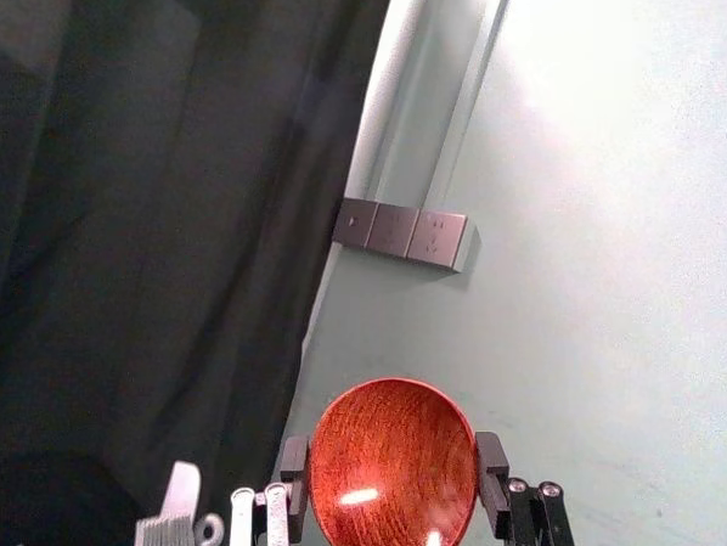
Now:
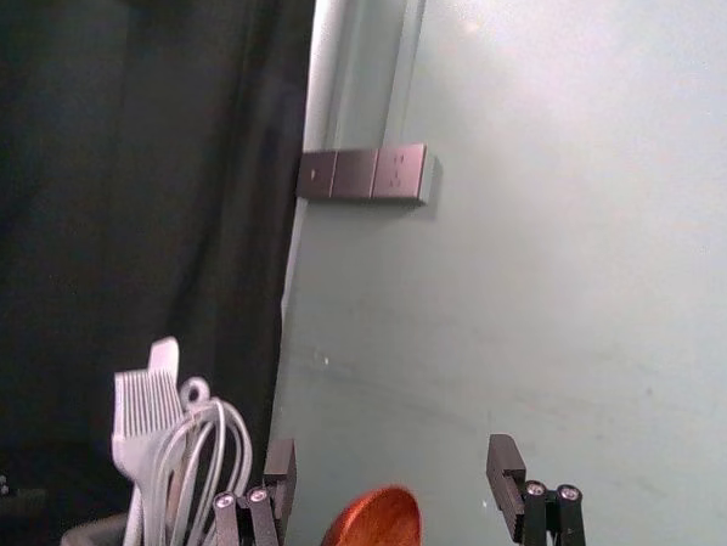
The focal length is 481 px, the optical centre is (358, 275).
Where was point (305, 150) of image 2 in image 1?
[347, 196]
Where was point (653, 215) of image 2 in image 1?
[688, 334]
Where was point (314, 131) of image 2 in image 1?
[357, 181]
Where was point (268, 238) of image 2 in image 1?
[298, 279]
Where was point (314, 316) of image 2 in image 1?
[332, 361]
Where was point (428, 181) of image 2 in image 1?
[464, 253]
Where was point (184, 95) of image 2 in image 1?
[237, 134]
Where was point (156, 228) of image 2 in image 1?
[192, 259]
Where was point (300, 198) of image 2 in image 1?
[335, 242]
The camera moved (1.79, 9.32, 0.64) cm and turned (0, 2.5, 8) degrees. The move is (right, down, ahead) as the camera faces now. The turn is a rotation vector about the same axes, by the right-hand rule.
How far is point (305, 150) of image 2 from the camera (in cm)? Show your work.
Match in image 1: (347, 196)
Lens distortion: small
Corrected for the turn = (347, 196) rotated by (0, -2.5, -8) degrees = (315, 200)
Parallax in y = 200 - 150 = 50 px
Pixels from centre = 200 - 275 = -75 px
Depth = (focal length · move down - pixels from centre · move ahead) / parallax = (481 · 9.32 - (-75) · 0.64) / 50 = (4482.92 - (-48)) / 50 = 4530.92 / 50 = 90.6 cm
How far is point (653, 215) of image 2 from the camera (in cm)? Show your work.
Match in image 1: (688, 334)
Lens distortion: small
Corrected for the turn = (688, 334) rotated by (0, -2.5, -8) degrees = (663, 289)
Parallax in y = 289 - 215 = 74 px
Pixels from centre = 289 - 275 = 14 px
Depth = (focal length · move down - pixels from centre · move ahead) / parallax = (481 · 9.32 - 14 · 0.64) / 74 = (4482.92 - 8.96) / 74 = 4473.96 / 74 = 60.5 cm
